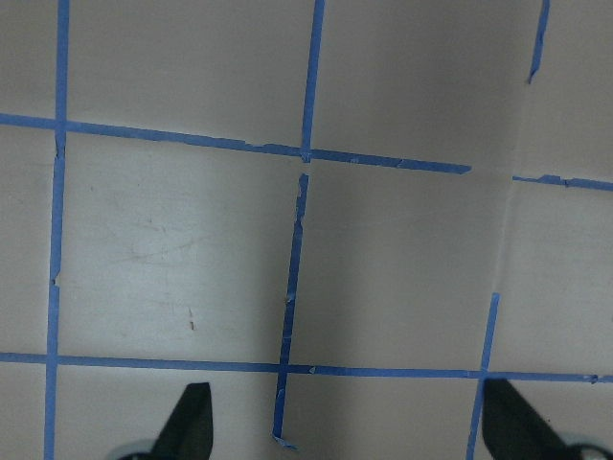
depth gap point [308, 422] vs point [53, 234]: 6.9 centimeters
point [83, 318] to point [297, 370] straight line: 23.4 centimeters
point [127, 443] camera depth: 48.7 centimeters
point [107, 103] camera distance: 43.4 centimeters
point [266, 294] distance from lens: 48.5 centimeters
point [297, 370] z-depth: 50.3 centimeters
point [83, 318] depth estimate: 46.1 centimeters
